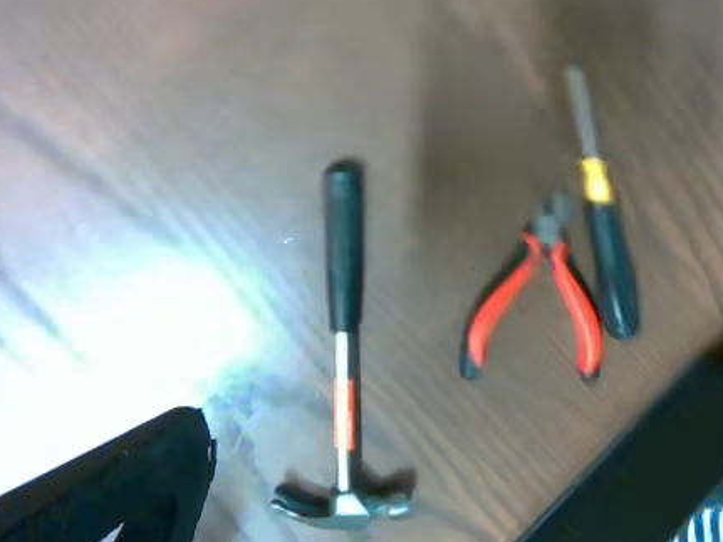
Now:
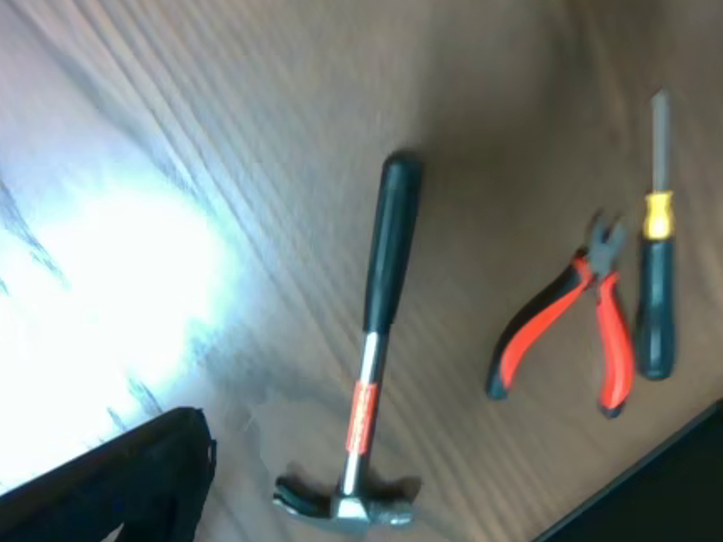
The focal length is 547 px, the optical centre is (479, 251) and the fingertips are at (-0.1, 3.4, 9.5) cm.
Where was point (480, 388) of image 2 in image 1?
[456, 371]
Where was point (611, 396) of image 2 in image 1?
[586, 363]
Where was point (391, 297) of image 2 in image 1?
[353, 297]
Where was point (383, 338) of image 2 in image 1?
[352, 336]
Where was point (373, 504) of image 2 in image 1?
[370, 498]
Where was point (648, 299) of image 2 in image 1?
[602, 261]
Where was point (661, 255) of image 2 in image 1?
[606, 217]
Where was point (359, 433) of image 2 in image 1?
[345, 430]
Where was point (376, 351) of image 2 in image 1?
[348, 349]
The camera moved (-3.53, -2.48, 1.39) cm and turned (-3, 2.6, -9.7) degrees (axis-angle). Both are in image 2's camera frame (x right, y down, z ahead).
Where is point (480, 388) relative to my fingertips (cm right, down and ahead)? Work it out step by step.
Same point in image 1: (456, 371)
Lens distortion: small
With the camera's turn undone = (456, 371) rotated by (3, -2.6, 9.7) degrees = (414, 334)
Shift in x = 414 - 480 = -66 px
Pixels from centre = 414 - 479 = -65 px
Depth = (focal length × move right - pixels from centre × move ahead) / shift = (547 × (-3.53) - (-65) × 1.39) / (-66) = (-1930.91 - (-90.35)) / (-66) = -1840.56 / (-66) = 27.9 cm
Right of the camera = (x - centre x) × depth / focal length = (480 - 479) × 27.9 / 547 = 0.1 cm
Down from the camera = (y - centre y) × depth / focal length = (388 - 251) × 27.9 / 547 = 7.0 cm
From the fingertips = (right, down, depth) - fingertips = (0.1, 7.0, 27.9) - (-0.1, 3.4, 9.5) = (0.2, 3.6, 18.4) cm
Between the fingers? no
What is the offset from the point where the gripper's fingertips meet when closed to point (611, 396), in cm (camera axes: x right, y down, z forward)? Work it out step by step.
Same point in image 1: (586, 363)
Lens distortion: small
With the camera's turn undone = (586, 363) rotated by (3, -2.6, 9.7) degrees = (542, 347)
Shift in x = 542 - 611 = -69 px
Pixels from centre = 542 - 479 = 63 px
Depth = (focal length × move right - pixels from centre × move ahead) / shift = (547 × (-3.53) - 63 × 1.39) / (-69) = (-1930.91 - 87.57) / (-69) = -2018.48 / (-69) = 29.3 cm
Right of the camera = (x - centre x) × depth / focal length = (611 - 479) × 29.3 / 547 = 7.1 cm
Down from the camera = (y - centre y) × depth / focal length = (396 - 251) × 29.3 / 547 = 7.8 cm
From the fingertips = (right, down, depth) - fingertips = (7.1, 7.8, 29.3) - (-0.1, 3.4, 9.5) = (7.2, 4.4, 19.8) cm
Between the fingers? no
